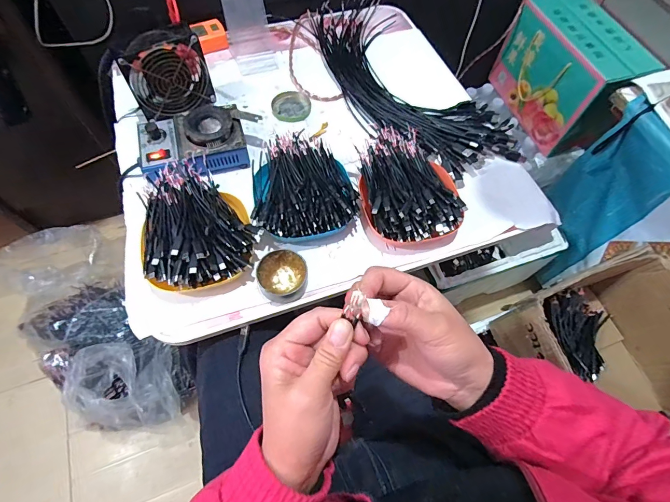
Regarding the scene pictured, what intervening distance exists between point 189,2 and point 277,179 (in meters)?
0.449

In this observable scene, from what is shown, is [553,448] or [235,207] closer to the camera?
[553,448]

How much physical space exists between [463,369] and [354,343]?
0.086 m

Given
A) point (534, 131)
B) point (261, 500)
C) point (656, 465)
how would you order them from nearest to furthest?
point (261, 500)
point (656, 465)
point (534, 131)

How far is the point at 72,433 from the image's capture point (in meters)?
0.840

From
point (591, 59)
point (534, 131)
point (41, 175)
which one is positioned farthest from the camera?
point (534, 131)

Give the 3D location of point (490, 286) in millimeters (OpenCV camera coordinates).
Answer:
(439, 99, 1031)

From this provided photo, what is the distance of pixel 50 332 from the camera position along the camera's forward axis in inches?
33.57

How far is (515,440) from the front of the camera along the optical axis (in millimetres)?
298

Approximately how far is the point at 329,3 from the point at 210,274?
2.047 ft

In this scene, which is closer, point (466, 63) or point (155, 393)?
point (155, 393)

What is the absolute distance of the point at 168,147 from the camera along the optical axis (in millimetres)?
529

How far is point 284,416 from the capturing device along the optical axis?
24.2 cm

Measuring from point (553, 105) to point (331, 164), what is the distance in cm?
69.2

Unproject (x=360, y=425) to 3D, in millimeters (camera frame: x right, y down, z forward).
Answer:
(40, 274, 575)

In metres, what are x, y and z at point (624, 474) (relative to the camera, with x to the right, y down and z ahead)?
(0.229, 0.176, 0.289)

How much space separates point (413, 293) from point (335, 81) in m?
0.500

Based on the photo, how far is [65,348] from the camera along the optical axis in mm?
839

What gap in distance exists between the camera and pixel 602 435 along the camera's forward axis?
0.288 m

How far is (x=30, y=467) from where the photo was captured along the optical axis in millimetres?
814

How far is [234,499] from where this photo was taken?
0.253 metres

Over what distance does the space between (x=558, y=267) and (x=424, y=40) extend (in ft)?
2.100

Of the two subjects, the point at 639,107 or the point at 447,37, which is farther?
the point at 447,37
